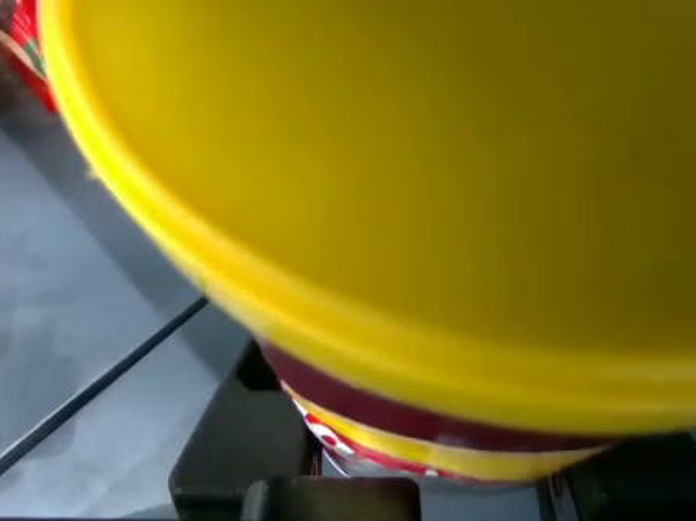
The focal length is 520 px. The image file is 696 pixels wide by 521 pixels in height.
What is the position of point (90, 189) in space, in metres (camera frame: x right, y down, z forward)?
(-0.145, -0.040, 0.297)

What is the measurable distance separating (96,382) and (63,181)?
0.12 meters

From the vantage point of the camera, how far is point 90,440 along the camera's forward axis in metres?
0.23

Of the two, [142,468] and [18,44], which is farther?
[18,44]

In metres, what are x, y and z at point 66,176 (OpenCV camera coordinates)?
(-0.160, -0.048, 0.301)

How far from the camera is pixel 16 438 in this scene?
23.1cm

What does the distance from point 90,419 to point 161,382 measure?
33mm

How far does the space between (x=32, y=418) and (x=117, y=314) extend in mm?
56

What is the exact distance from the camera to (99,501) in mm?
215

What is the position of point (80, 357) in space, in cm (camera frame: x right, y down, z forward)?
(-12.5, 4.5, 24.8)

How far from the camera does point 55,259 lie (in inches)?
10.76

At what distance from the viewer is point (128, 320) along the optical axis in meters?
0.26

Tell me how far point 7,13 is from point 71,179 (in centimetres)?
8.8

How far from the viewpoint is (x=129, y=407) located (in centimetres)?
23.6

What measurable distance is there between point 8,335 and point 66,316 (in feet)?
0.09

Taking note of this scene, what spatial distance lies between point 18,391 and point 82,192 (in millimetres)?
112

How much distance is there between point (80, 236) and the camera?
280mm

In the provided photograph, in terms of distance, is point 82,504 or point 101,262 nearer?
point 82,504

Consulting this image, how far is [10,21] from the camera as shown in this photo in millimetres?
273

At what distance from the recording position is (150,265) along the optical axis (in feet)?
0.89
